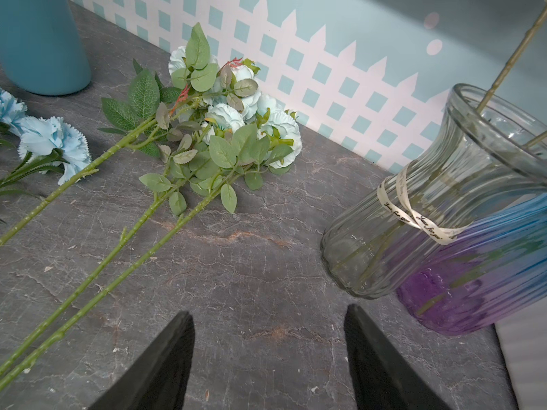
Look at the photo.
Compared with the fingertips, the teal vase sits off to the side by 290 millimetres to the left.
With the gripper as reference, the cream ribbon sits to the right.
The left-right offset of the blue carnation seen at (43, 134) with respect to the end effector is 235 millimetres to the left.
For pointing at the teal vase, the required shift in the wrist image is up.
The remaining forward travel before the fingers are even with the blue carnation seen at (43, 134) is 179 millimetres.
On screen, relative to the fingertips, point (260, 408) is lower.
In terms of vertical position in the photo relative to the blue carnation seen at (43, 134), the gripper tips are further down.
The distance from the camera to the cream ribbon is 200 millimetres.
